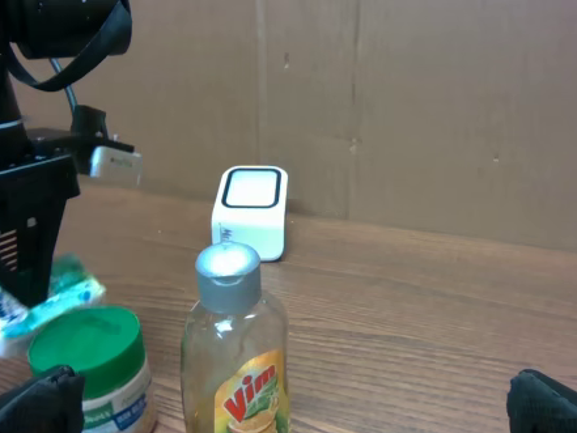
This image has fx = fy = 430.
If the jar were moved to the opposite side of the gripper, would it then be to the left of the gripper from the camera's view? no
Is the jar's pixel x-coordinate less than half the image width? yes
